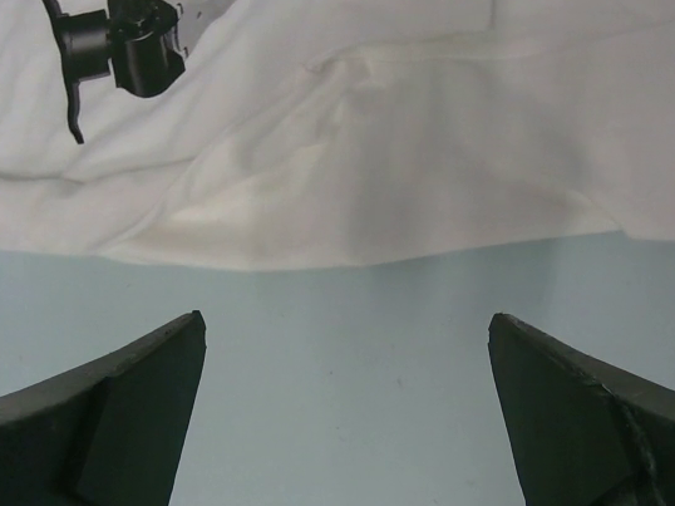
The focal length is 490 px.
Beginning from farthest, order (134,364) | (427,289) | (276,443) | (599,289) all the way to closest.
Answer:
(276,443) > (427,289) > (599,289) > (134,364)

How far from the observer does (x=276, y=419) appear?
29.6 cm

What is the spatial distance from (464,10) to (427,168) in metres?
0.070

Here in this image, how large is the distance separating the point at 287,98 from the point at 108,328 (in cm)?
20.5

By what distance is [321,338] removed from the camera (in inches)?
10.74

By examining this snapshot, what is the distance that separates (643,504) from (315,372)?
0.219 meters

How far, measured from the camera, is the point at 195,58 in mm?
276

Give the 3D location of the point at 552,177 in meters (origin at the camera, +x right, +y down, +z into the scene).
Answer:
(0.094, -0.033, 0.211)

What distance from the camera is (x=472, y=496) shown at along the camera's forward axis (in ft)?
0.830

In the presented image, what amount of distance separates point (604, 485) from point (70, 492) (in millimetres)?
88

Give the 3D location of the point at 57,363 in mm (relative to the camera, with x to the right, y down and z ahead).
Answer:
(-211, 83, 370)

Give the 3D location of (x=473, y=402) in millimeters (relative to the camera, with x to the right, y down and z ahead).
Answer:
(69, 76, 244)

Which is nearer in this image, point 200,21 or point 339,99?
point 339,99

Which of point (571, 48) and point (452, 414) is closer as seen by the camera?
point (571, 48)

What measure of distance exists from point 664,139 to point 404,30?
0.394 feet

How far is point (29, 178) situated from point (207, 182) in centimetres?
15.4

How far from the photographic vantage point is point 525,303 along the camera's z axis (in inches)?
8.91

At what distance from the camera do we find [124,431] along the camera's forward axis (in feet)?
0.318

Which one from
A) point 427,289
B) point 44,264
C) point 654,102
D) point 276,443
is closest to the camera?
point 654,102

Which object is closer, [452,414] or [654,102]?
[654,102]

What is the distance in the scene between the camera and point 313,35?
24.6 cm

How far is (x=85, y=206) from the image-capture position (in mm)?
330

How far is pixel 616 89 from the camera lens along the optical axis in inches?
7.73
